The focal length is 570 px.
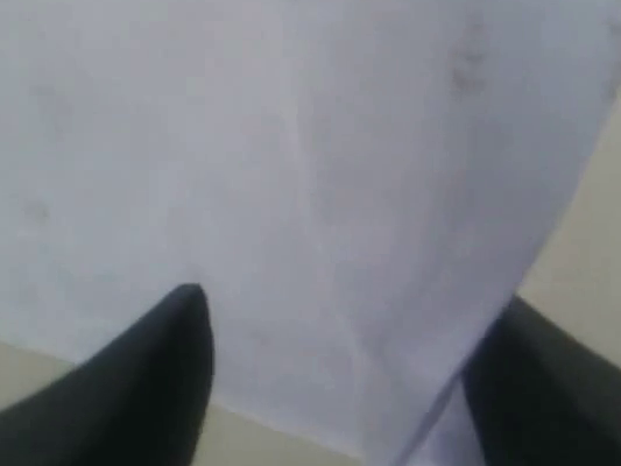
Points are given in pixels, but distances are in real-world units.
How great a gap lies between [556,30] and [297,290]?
87mm

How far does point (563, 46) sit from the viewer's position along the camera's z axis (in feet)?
0.406

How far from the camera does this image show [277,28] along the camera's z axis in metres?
0.139

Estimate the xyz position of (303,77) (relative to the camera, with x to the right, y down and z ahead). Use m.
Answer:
(-0.002, -0.038, 0.140)

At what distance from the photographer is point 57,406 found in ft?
0.278

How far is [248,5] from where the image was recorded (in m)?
0.139

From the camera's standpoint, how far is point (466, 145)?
13.4 cm

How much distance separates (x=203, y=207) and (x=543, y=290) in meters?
0.089

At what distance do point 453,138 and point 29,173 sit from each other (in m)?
0.118

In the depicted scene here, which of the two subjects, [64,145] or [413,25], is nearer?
[413,25]

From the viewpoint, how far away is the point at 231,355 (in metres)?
0.163

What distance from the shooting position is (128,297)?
0.167 meters

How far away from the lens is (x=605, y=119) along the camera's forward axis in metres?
0.125

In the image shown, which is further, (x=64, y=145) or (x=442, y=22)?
(x=64, y=145)

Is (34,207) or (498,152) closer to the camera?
(498,152)

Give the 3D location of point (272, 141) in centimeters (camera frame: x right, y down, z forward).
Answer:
(-1.0, -2.3, 14.5)

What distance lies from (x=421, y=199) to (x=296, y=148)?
3.4 cm

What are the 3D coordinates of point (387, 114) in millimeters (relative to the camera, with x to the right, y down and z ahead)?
(19, -29, 137)

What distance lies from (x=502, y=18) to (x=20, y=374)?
0.170 m

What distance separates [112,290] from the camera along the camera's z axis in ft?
0.551

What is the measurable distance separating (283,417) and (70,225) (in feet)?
0.266
